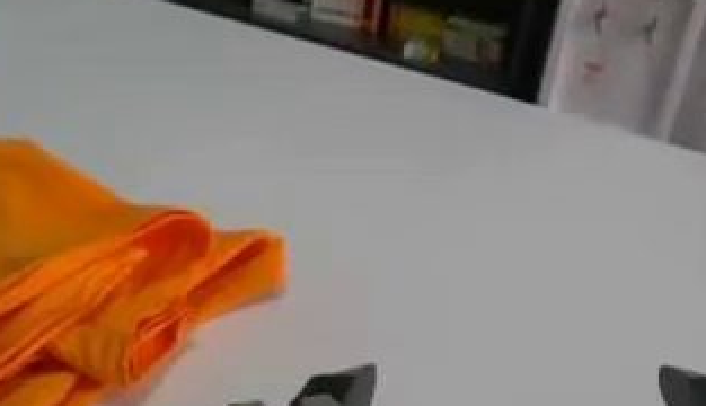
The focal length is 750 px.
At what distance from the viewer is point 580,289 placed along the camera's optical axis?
43.0 centimetres

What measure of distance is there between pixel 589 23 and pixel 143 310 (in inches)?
54.06

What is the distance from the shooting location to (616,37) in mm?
1509

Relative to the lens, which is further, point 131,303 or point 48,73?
point 48,73

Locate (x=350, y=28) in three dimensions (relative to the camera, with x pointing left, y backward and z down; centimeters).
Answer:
(-0.1, -199.6, -46.0)

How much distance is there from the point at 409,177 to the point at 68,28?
1.176 feet

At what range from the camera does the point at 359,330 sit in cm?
38.2

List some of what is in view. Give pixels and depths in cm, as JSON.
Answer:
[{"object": "shirt", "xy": [3, 330], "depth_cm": 31.0}]

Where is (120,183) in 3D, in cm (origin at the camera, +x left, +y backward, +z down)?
(13.9, -48.3, -1.1)

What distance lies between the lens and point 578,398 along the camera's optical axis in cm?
34.9

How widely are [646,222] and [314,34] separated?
1.489 m

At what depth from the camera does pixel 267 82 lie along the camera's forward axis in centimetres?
65.1

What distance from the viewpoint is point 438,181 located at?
20.87 inches

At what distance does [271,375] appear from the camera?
350 millimetres

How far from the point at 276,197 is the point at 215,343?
142 millimetres

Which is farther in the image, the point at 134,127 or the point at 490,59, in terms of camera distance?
the point at 490,59

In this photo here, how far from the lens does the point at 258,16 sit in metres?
1.943
